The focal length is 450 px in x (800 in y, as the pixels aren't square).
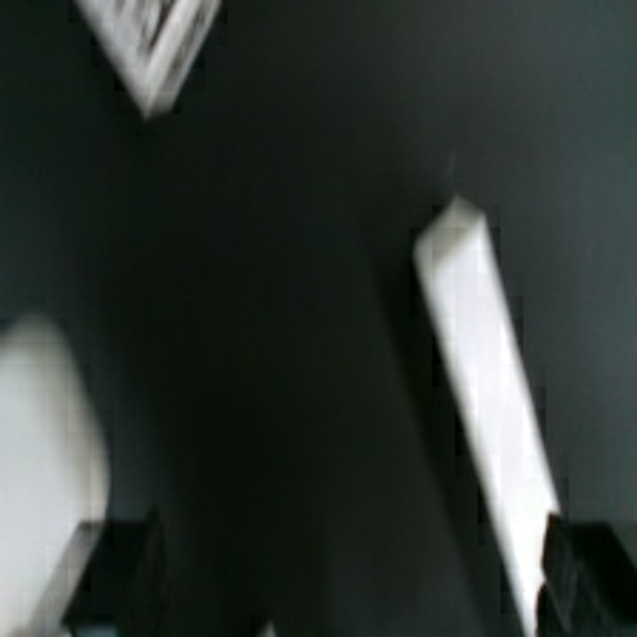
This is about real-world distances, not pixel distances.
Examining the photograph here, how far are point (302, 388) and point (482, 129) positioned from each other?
9.8cm

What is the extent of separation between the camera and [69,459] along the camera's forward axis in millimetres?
122

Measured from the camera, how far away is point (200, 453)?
20.2 centimetres

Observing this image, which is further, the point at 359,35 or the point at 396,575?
the point at 396,575

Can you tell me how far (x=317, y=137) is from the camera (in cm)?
18.4

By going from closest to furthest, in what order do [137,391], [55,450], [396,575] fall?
1. [55,450]
2. [137,391]
3. [396,575]

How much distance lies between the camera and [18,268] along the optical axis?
0.186 meters

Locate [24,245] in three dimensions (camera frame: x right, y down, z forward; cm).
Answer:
(-12.2, -1.6, 18.5)

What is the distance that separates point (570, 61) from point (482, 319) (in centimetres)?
7.5

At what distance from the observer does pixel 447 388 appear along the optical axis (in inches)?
8.04

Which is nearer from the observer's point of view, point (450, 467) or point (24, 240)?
point (24, 240)

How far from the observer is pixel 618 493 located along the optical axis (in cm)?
21.8

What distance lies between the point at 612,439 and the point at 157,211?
21.5cm

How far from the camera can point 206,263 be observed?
19.0cm

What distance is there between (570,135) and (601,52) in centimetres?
2.2

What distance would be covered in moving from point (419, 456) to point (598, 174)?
0.103 metres

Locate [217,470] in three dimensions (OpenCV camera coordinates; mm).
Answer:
(-48, 40, 204)

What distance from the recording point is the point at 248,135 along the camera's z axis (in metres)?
0.183

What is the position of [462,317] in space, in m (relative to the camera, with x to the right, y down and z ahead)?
(0.052, 0.001, 0.168)

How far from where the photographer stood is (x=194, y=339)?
0.638ft

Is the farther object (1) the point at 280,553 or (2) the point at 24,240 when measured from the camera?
(1) the point at 280,553

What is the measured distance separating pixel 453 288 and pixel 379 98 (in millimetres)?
54

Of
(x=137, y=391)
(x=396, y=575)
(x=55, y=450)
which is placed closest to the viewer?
(x=55, y=450)
